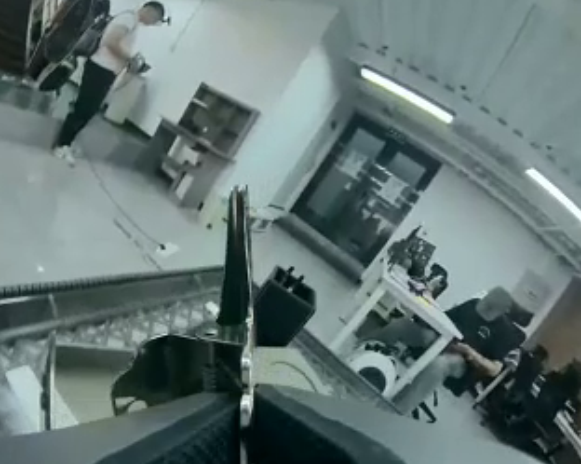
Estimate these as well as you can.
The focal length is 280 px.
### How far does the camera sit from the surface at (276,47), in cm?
I'd estimate 284.1 centimeters.

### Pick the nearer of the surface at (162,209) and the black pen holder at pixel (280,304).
I'd say the black pen holder at pixel (280,304).

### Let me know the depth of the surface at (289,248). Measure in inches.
Somewhere near 162.9 inches.

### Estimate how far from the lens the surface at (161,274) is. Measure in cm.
That's 42.2 centimeters.

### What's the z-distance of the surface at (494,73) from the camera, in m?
It's roughly 2.214 meters from the lens.

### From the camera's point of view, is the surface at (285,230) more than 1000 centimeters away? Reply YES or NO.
NO.

